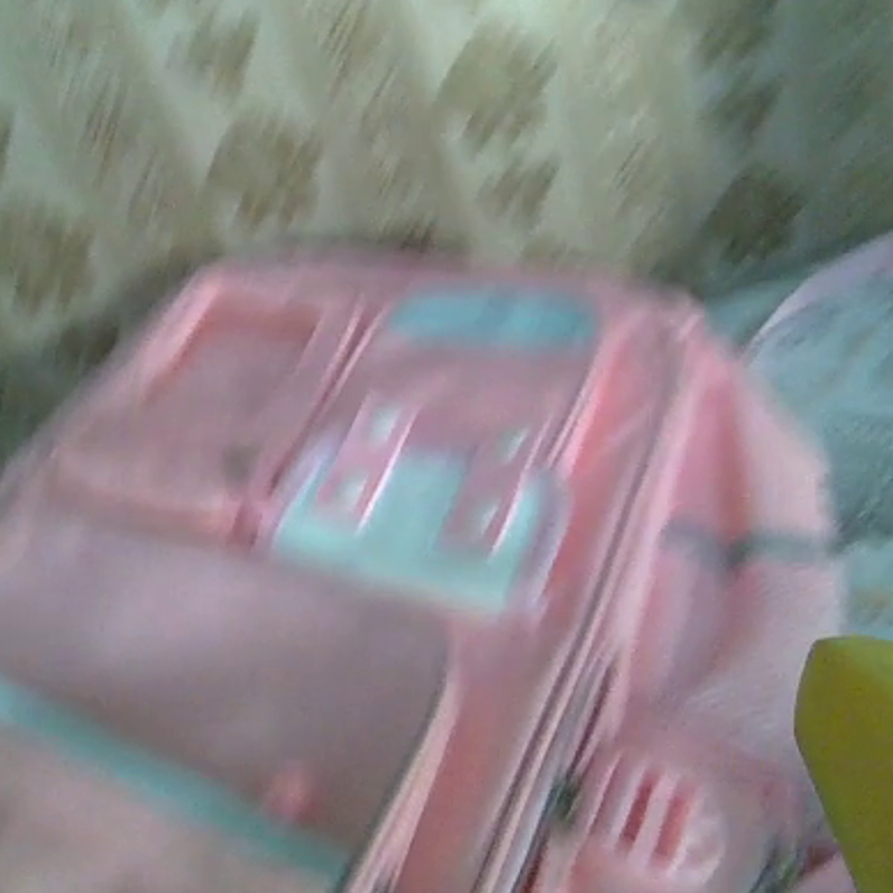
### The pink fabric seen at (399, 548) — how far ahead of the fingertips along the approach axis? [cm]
roughly 20.3 cm

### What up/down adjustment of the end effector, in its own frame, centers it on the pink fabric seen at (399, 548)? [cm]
14.1 cm down

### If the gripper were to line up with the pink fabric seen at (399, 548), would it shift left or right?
right

